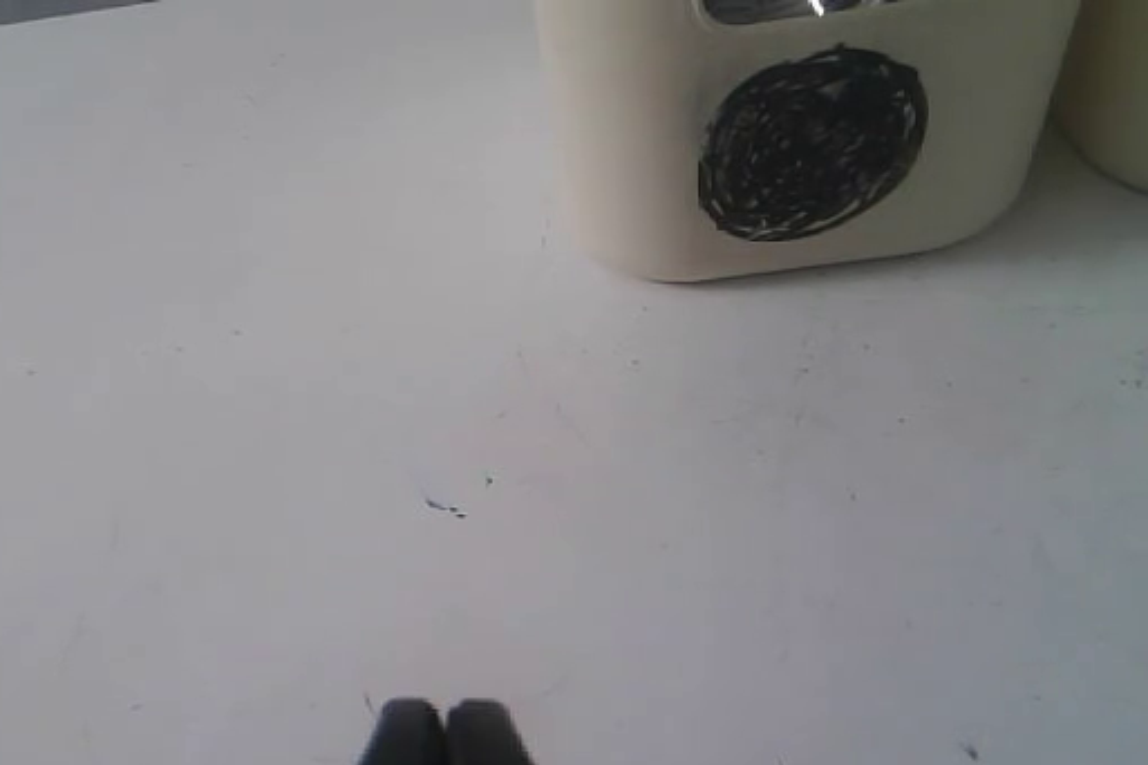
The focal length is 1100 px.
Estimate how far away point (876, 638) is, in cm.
26.6
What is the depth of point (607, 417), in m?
0.337
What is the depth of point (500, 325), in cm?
37.9
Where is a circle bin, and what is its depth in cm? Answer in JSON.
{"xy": [616, 157], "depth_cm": 34.3}
